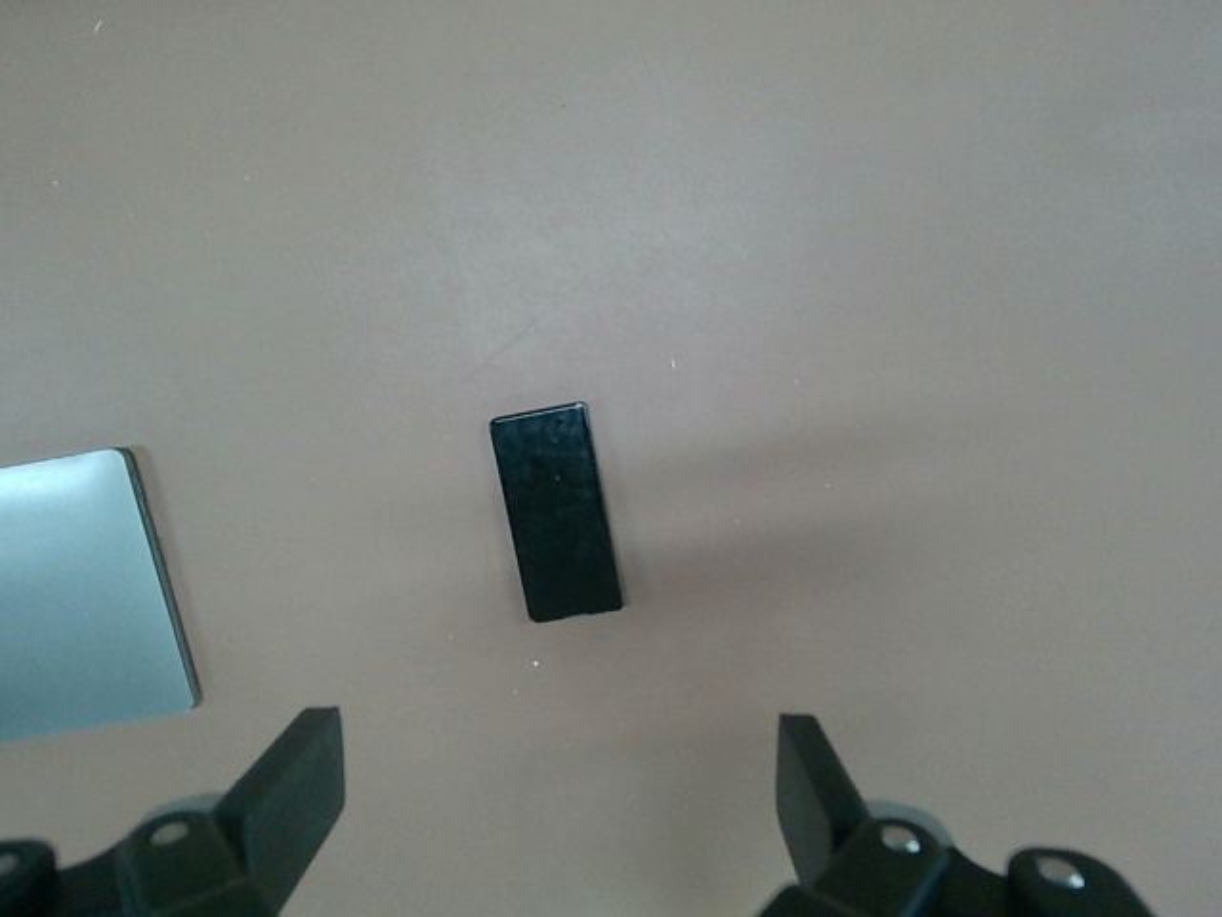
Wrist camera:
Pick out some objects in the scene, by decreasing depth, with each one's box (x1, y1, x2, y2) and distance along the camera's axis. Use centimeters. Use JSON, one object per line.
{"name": "silver laptop", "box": [0, 449, 199, 741], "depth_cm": 57.1}
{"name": "black smartphone", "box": [491, 403, 622, 623], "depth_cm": 54.9}

